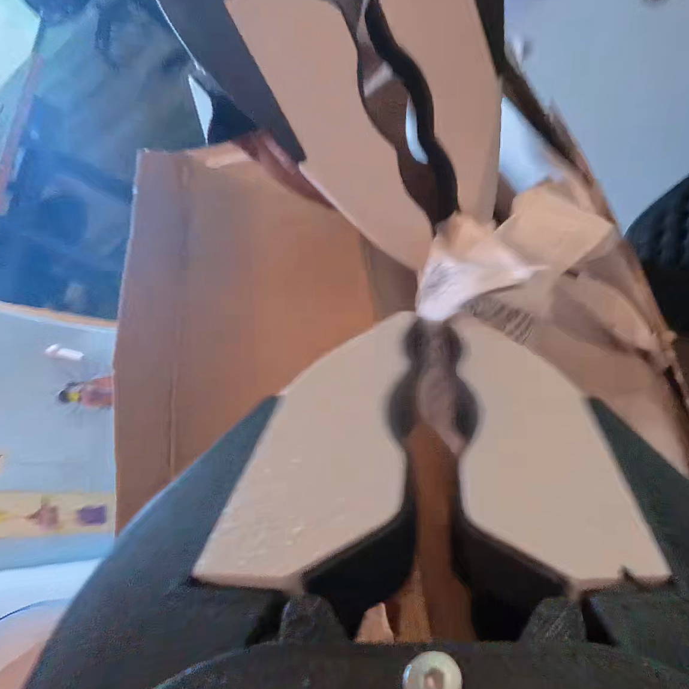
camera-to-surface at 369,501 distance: 74 millimetres
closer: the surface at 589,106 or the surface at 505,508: The surface at 505,508
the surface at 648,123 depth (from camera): 387 millimetres
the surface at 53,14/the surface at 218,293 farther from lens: The surface at 53,14
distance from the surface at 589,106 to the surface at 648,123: 66 millimetres
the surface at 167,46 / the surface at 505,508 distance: 4011 millimetres
